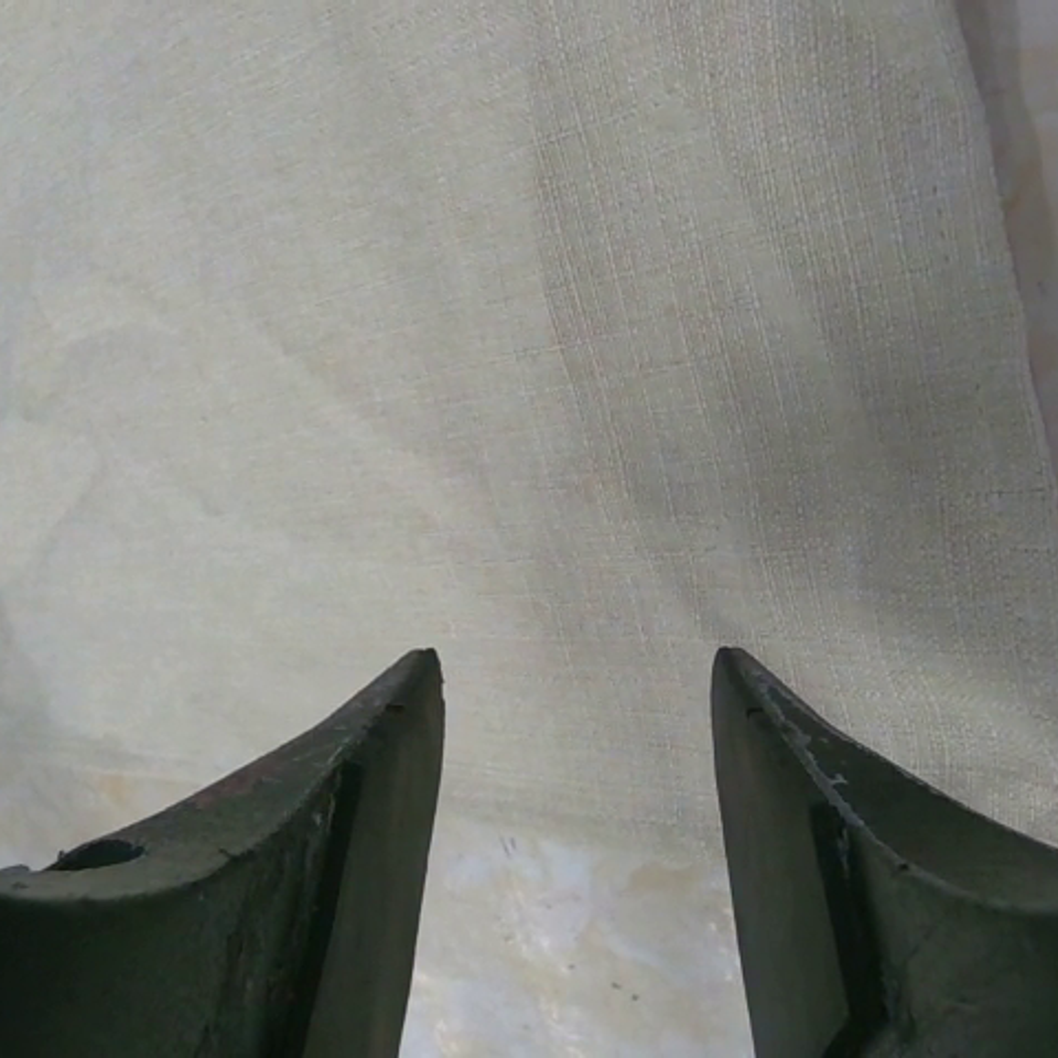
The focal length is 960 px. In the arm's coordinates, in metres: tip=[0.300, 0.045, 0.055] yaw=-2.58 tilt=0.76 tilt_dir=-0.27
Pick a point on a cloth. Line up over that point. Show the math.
Cloth: pixel (274, 340)
Going straight down, the gripper lands at: (698, 581)
Offset right in the picture ≈ -0.111 m
Offset up in the picture ≈ 0.037 m
Picture right, in the arm's axes = (cos(yaw), sin(yaw)) = (cos(-2.58), sin(-2.58)) = (-0.846, -0.533)
Picture up, in the arm's axes = (-sin(yaw), cos(yaw)) = (0.533, -0.846)
Move = offset right * picture right + offset up * picture up = -0.111 * (-0.846, -0.533) + 0.037 * (0.533, -0.846) = (0.114, 0.028) m
Target = tip + move = (0.300, 0.045) + (0.114, 0.028) = (0.414, 0.073) m
Distance to move = sqrt(0.114^2 + 0.028^2) = 0.117 m
Lined up to begin with (within 0.02 m)? 0.117 >= 0.02, so no
